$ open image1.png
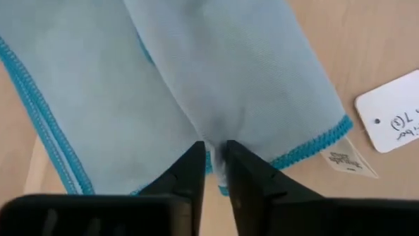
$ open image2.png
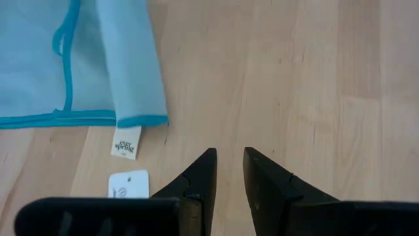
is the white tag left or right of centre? Left.
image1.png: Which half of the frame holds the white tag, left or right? Right.
